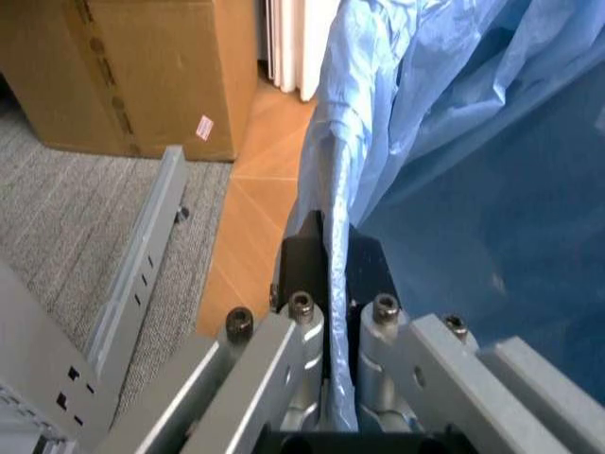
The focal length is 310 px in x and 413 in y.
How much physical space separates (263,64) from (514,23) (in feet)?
3.253

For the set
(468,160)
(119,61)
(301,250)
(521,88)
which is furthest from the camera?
(119,61)

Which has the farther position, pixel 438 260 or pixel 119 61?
pixel 119 61

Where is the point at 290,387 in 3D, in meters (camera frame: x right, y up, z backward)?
(-0.003, -0.033, -0.084)

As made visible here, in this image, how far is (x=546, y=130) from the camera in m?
0.172

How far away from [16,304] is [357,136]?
339 mm

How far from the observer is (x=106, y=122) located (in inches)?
28.66

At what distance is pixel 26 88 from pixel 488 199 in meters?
0.929

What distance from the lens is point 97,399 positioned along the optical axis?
1.311ft

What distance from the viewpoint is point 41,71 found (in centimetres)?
66.9

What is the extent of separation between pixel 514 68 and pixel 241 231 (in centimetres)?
56.6

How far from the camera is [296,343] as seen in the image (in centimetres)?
8.4

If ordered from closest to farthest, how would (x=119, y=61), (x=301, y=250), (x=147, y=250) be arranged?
(x=301, y=250)
(x=147, y=250)
(x=119, y=61)

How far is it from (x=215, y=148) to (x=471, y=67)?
673 millimetres

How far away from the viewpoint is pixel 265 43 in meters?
0.962

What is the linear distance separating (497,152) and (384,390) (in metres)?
0.158

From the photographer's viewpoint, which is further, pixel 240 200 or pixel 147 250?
pixel 240 200

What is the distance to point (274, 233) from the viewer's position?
662 mm

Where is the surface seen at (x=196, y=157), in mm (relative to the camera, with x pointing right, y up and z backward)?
(-262, 135, -771)

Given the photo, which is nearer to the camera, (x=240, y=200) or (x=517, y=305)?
(x=517, y=305)

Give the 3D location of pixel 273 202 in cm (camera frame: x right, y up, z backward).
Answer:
(-6.1, 4.6, -71.1)

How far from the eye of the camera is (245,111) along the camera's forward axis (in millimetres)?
836

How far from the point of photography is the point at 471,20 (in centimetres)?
13.8
